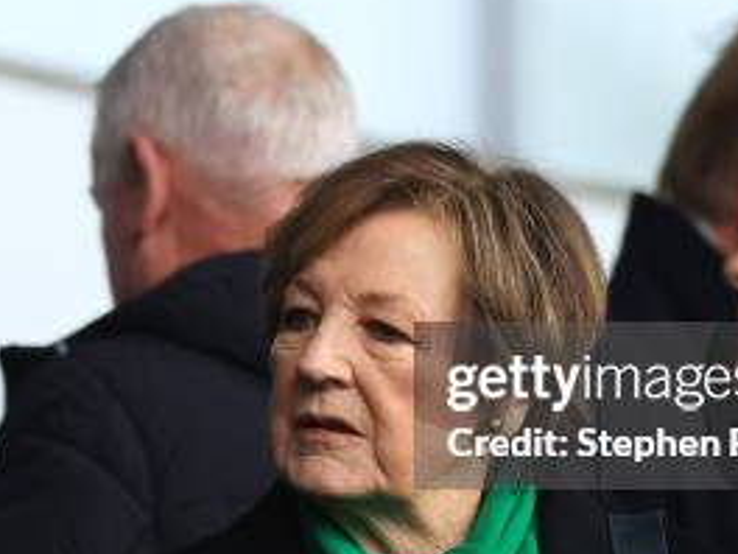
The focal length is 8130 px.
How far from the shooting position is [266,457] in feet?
33.2

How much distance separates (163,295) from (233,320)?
0.36ft

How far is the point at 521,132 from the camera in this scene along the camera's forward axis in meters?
20.0

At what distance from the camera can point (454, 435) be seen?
27.7 ft

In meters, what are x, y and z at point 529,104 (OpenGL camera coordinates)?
(0.40, 0.42, -19.99)

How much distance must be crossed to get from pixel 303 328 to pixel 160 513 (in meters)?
1.44

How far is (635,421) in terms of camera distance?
9702 mm

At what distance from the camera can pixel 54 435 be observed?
395 inches

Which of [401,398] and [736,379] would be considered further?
[736,379]

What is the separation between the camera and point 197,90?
10.8 metres

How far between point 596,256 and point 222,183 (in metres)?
2.09

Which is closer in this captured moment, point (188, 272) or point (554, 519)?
point (554, 519)

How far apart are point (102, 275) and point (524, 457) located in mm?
8242

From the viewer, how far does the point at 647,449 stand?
9695 millimetres

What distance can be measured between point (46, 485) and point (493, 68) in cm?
989

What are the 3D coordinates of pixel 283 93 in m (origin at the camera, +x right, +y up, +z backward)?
(-0.11, 0.24, -10.83)

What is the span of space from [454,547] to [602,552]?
0.15 metres

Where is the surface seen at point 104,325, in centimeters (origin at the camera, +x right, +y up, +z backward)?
(-33, -6, -1029)

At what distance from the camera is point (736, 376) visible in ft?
34.7

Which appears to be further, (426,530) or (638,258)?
(638,258)

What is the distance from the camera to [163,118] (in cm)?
1082
